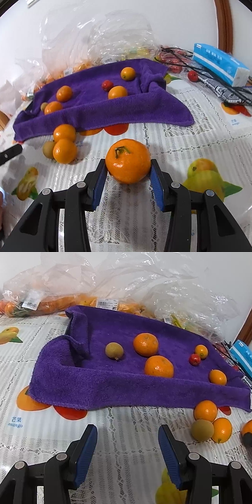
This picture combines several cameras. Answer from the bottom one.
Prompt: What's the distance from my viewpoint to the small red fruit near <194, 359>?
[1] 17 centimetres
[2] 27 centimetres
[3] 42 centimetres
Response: 2

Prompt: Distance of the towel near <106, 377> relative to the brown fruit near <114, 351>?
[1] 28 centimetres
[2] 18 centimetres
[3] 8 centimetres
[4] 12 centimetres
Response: 3

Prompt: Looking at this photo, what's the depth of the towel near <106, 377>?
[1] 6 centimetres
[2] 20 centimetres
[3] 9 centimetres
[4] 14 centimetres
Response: 4

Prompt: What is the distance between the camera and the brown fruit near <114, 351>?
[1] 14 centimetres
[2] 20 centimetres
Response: 2

